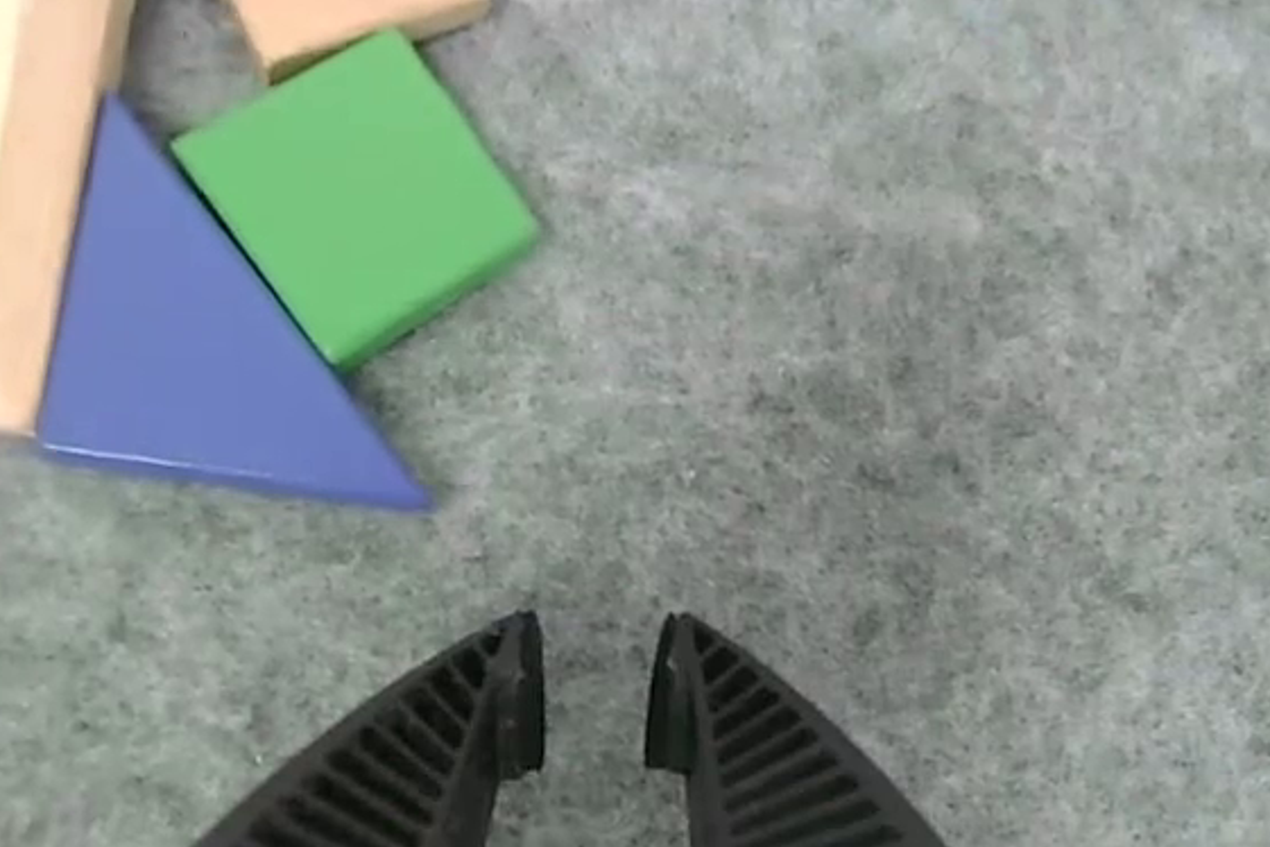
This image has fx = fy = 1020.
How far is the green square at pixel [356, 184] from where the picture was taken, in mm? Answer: The depth is 138 millimeters.
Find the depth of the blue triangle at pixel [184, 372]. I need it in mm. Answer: The camera is 128 millimeters from the blue triangle at pixel [184, 372].
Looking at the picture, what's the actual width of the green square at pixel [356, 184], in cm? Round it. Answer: 3 centimeters wide.
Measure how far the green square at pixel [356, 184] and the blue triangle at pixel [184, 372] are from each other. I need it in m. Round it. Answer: Straight line: 0.03 meters.
